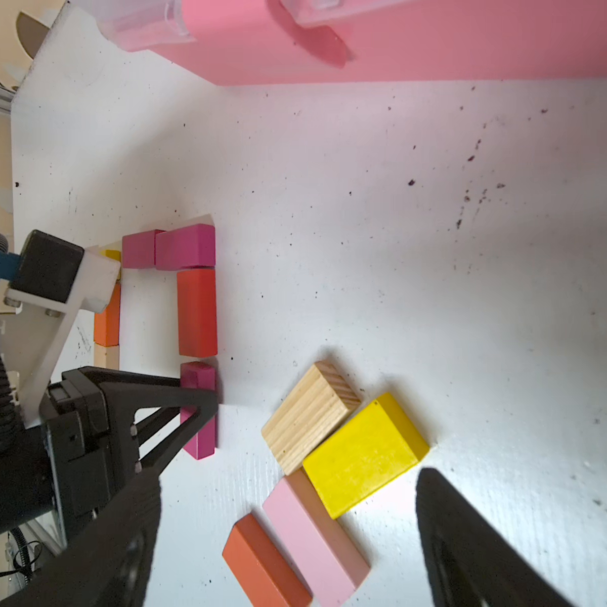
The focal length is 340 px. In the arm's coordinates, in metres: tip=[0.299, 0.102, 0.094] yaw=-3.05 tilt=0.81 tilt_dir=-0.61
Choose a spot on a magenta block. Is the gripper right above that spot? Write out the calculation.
Magenta block: pixel (197, 374)
Spot straight below the gripper: (386, 424)
Offset right in the picture ≈ -0.139 m
Offset up in the picture ≈ 0.005 m
Picture right, in the arm's axes = (cos(yaw), sin(yaw)) = (cos(-3.05), sin(-3.05)) = (-0.996, -0.091)
Picture up, in the arm's axes = (-sin(yaw), cos(yaw)) = (0.091, -0.996)
Move = offset right × picture right + offset up × picture up = -0.139 × (-0.996, -0.091) + 0.005 × (0.091, -0.996) = (0.139, 0.008) m
New position = tip + move = (0.299, 0.102) + (0.139, 0.008) = (0.438, 0.110) m
Distance to move = √(0.139² + 0.008²) = 0.139 m
Lined up (within 0.02 m)? 0.139 ≥ 0.02, so no
